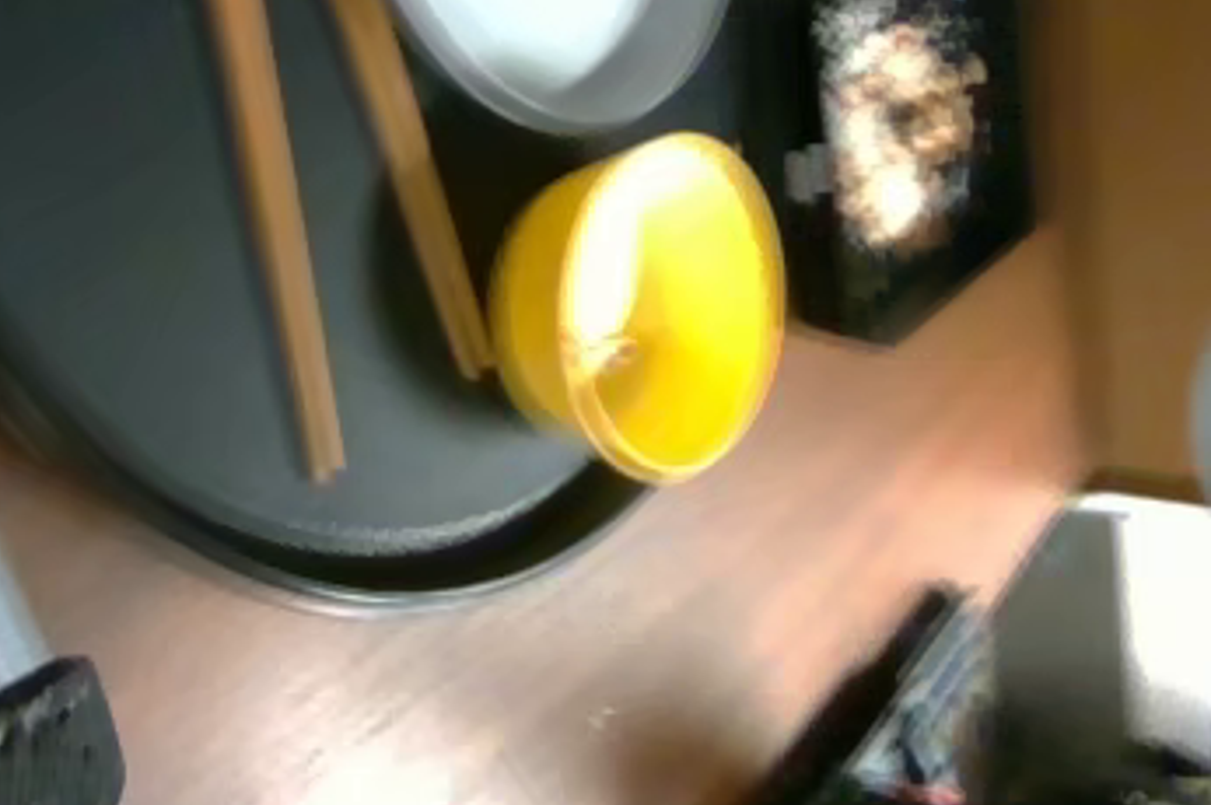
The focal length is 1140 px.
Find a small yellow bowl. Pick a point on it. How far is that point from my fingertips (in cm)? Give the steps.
Where the fingertips would meet: pixel (664, 717), depth ≈ 9.5 cm
Small yellow bowl: pixel (638, 274), depth ≈ 43.5 cm
Forward = object depth - fingertip depth = 43.5 - 9.5 = 34.0 cm
Right of the fingertips ≈ -1.3 cm
Down from the fingertips ≈ -4.9 cm
Straight-line distance = √(forward² + right² + down²) = √(34.0² + (-1.3)² + (-4.9)²) = 34.4 cm
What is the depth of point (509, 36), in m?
0.38
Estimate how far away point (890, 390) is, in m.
0.61
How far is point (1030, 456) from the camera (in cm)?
76.4
